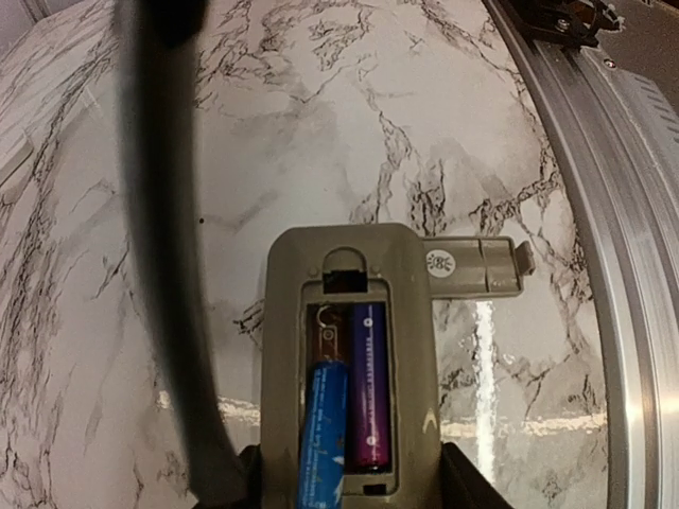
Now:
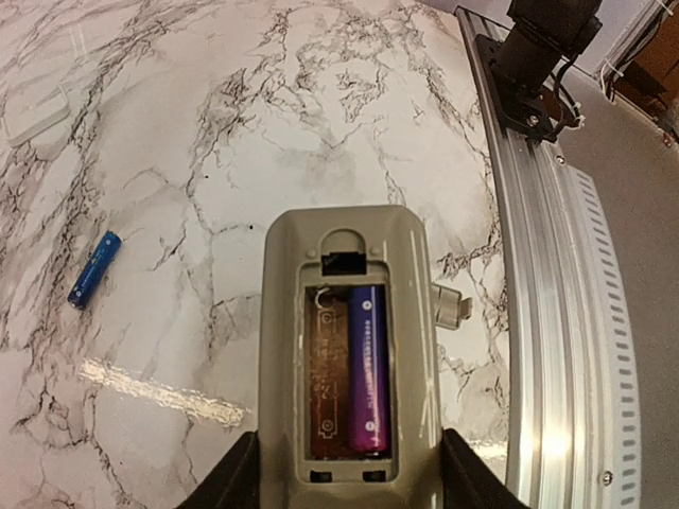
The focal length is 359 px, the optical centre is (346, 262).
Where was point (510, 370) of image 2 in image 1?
[604, 362]
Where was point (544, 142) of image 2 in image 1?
[584, 48]
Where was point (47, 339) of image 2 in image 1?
[7, 391]
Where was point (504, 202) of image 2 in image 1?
[551, 121]
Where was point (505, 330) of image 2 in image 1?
[588, 299]
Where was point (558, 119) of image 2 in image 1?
[591, 21]
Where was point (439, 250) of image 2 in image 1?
[470, 199]
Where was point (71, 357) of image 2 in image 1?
[27, 409]
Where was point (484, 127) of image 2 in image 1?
[504, 43]
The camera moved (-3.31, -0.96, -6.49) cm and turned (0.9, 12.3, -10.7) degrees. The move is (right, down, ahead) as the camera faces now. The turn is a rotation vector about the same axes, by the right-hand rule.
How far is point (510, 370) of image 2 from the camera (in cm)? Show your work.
In image 1: (604, 362)
Lens distortion: too large to triangulate
Depth ≈ 18.7 cm
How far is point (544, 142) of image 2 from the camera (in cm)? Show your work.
In image 1: (584, 48)
Lens distortion: too large to triangulate
Depth ≈ 30.5 cm
